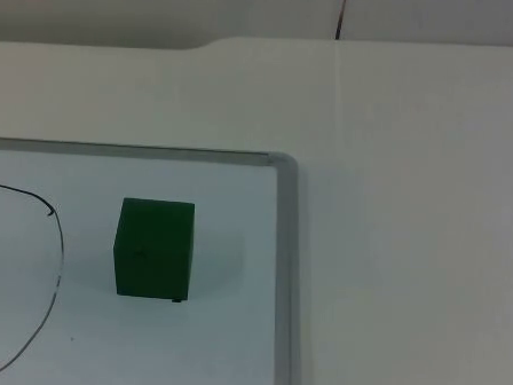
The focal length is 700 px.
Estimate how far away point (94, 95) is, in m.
0.658
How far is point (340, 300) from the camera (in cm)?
48.8
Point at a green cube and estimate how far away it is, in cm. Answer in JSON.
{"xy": [155, 246], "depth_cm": 44.9}
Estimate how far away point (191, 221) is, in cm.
46.5
